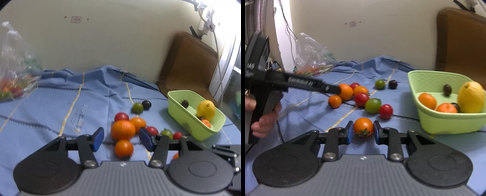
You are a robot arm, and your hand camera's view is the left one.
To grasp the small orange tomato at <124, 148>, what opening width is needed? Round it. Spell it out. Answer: one inch
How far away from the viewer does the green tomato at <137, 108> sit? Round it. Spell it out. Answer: ten inches
